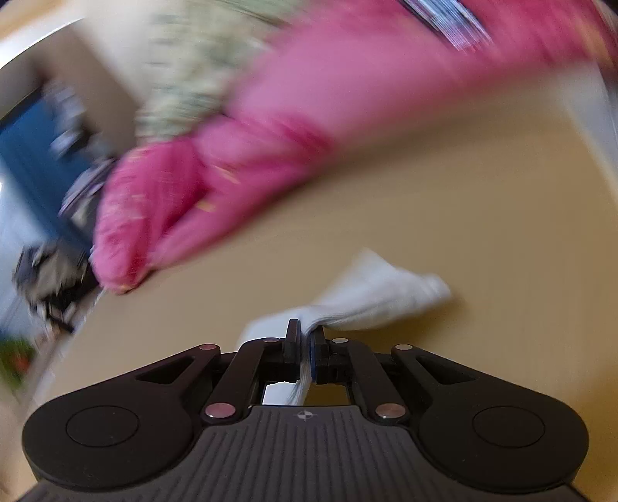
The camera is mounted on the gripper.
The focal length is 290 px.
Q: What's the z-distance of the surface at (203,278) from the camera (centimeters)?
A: about 59.0 centimeters
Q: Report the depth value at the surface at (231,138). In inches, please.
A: about 24.9 inches
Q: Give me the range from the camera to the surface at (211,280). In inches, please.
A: about 22.2 inches
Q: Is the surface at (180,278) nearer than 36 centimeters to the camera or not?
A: nope
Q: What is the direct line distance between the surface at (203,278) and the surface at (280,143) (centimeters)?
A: about 32.1 centimeters
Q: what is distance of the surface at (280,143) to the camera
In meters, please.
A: about 0.539 meters
